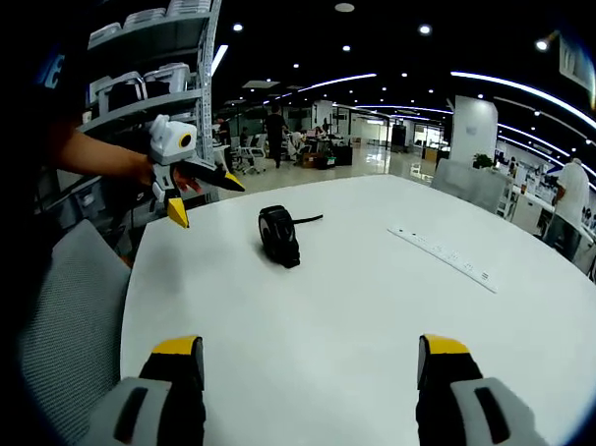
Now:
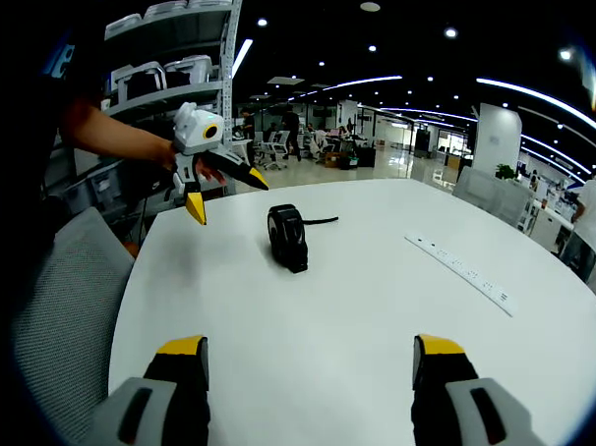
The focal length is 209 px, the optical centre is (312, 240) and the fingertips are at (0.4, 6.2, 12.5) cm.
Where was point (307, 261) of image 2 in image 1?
[299, 256]
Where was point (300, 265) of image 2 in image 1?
[293, 261]
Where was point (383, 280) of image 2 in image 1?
[371, 270]
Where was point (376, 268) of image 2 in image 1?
[363, 260]
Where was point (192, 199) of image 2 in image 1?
[174, 205]
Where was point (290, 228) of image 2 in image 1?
[282, 227]
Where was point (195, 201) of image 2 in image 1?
[177, 207]
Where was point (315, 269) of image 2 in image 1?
[306, 266]
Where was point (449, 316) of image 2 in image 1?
[436, 298]
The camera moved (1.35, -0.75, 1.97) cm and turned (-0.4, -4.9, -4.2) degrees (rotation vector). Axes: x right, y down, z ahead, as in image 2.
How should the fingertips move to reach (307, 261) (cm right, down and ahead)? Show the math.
In image 1: (299, 256)
Lens distortion: small
Corrected for the turn = (299, 256) rotated by (0.4, 4.9, 4.2) degrees = (316, 254)
Parallax in x = 316 - 307 = 9 px, too small to triangulate
Depth ~ 33.1 cm
Right of the camera = (x - centre x) * depth / focal length = (307 - 312) * 33.1 / 209 = -0.8 cm
Down from the camera = (y - centre y) * depth / focal length = (261 - 240) * 33.1 / 209 = 3.3 cm
From the fingertips = (right, down, depth) - fingertips = (-0.8, 3.3, 33.1) - (0.4, 6.2, 12.5) = (-1.2, -2.9, 20.6) cm
Would closing now pinch that exact spot? no
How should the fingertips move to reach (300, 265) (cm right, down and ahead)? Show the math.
In image 1: (293, 261)
Lens distortion: small
Corrected for the turn = (293, 261) rotated by (0.4, 4.9, 4.2) degrees = (309, 259)
Parallax in x = 309 - 300 = 9 px, too small to triangulate
Depth ~ 32.1 cm
Right of the camera = (x - centre x) * depth / focal length = (300 - 312) * 32.1 / 209 = -1.8 cm
Down from the camera = (y - centre y) * depth / focal length = (265 - 240) * 32.1 / 209 = 3.8 cm
From the fingertips = (right, down, depth) - fingertips = (-1.8, 3.8, 32.1) - (0.4, 6.2, 12.5) = (-2.2, -2.4, 19.6) cm
Would closing now pinch that exact spot? no
